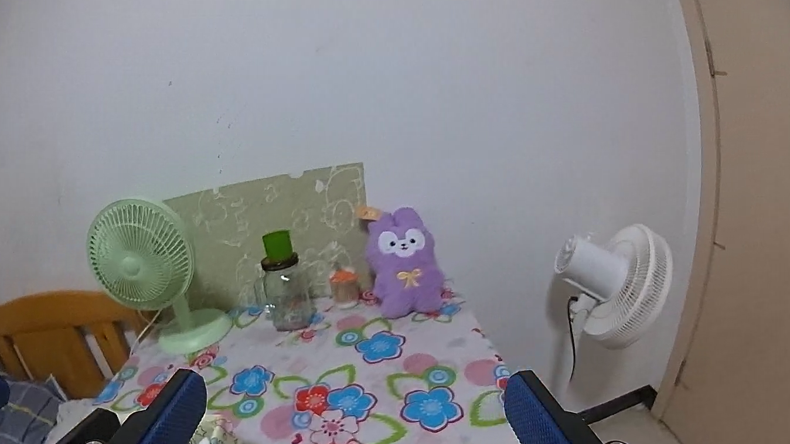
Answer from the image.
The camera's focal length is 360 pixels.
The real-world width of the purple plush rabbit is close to 4.8 inches.
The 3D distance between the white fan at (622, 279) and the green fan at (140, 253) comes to 37.2 inches.
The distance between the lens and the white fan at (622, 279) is 24.4 inches.
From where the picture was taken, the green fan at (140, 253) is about 21.2 inches away.
